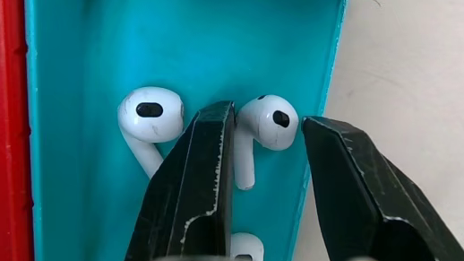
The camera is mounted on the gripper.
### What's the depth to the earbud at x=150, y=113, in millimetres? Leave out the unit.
90

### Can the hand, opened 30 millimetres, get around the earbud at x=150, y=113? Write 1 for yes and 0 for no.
1

